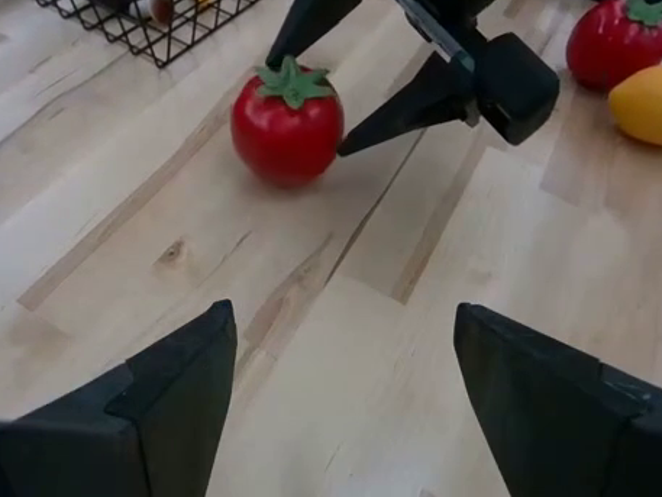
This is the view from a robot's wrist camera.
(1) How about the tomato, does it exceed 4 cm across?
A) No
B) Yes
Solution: B)
